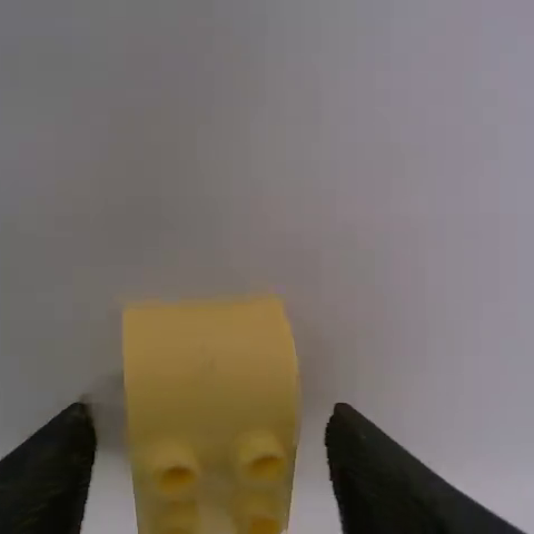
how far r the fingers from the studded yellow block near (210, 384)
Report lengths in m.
0.025 meters
